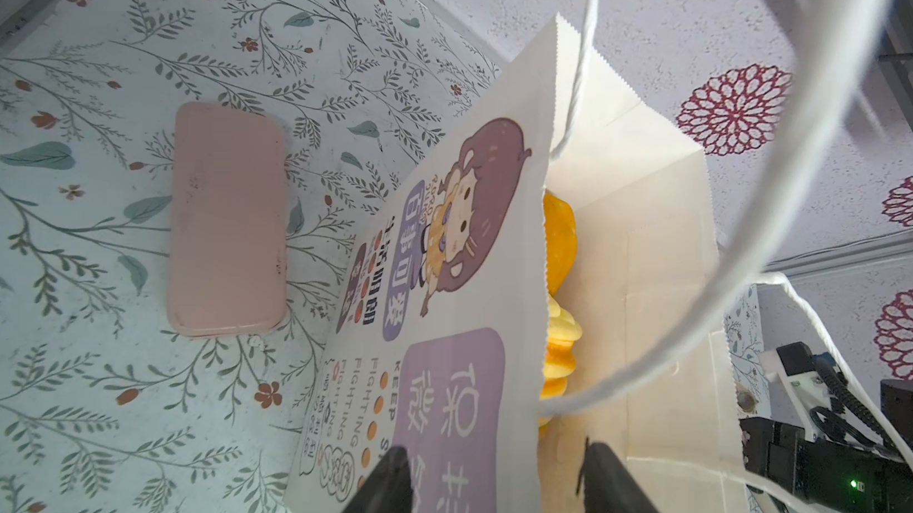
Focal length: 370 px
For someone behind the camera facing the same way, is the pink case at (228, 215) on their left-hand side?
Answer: Yes
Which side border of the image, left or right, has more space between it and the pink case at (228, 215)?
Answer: Right
